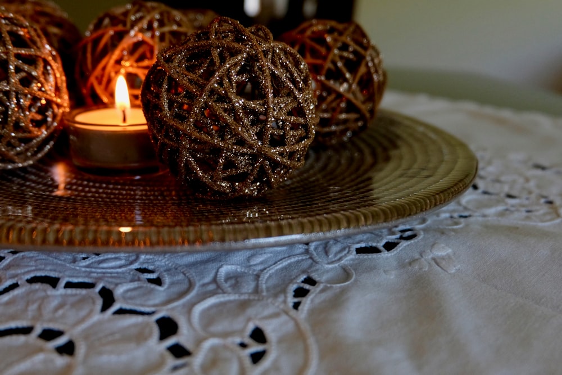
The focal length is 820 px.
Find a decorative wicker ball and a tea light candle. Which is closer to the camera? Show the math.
Decorative wicker ball: at (230, 110), depth ≈ 28.3 cm
Tea light candle: at (110, 135), depth ≈ 32.7 cm
Compare the depths: 28.3 < 32.7
Closer: decorative wicker ball
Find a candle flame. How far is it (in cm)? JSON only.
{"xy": [122, 98], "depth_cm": 33.9}
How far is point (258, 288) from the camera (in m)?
0.273
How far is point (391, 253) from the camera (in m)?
0.295
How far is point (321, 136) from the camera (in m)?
0.359
